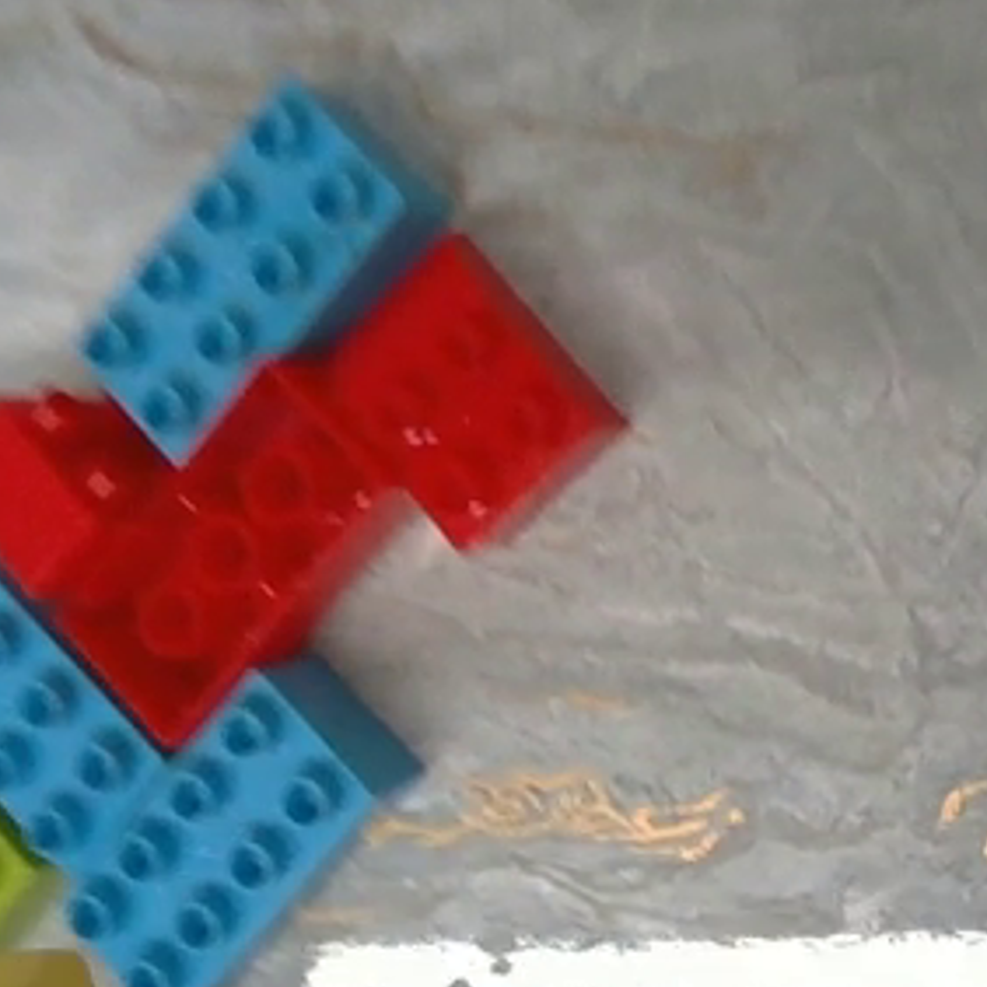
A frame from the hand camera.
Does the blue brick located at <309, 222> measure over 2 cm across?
yes

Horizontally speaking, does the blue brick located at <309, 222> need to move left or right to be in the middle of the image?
right

